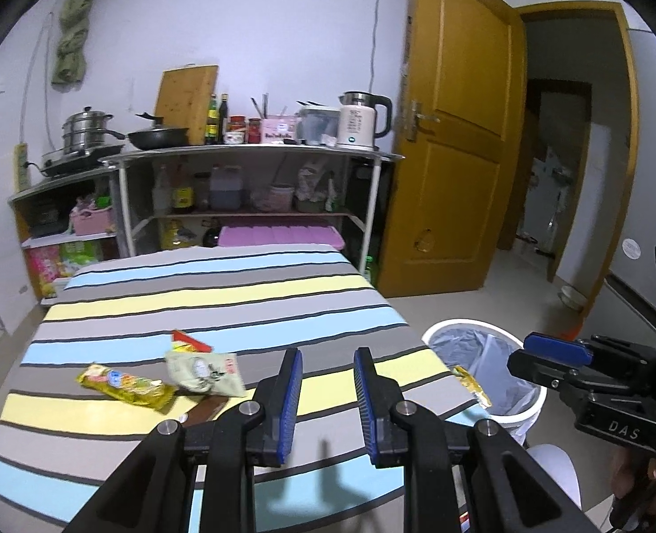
Distance, the point at (535, 367) to the point at (311, 279), in centimetres?
Answer: ~37.9cm
Estimate the depth separation of the point at (335, 50) relative to the point at (311, 279). Report lengths in centimetres.
Answer: ~65.2cm
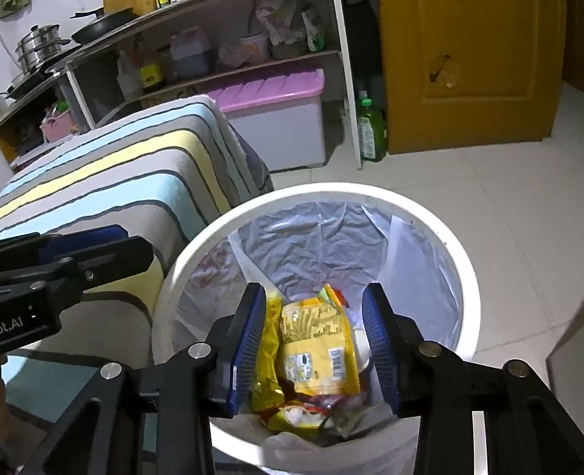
Distance, the point at (305, 30) to the point at (168, 280), in centimetres?
Answer: ~109.5cm
Estimate the depth separation of the point at (240, 240) relative to the point at (168, 280). Report lengths in centimetres.
Answer: ~6.1cm
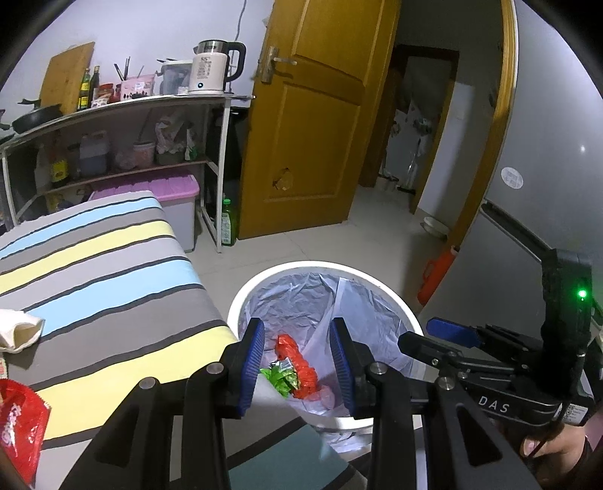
Distance, the point at (488, 202) to the point at (210, 248), in centimetres?
Answer: ~114.0cm
Estimate the depth separation of the point at (365, 209) relative to the point at (485, 262). Report lengths in centimetres.
Answer: ~157.2cm
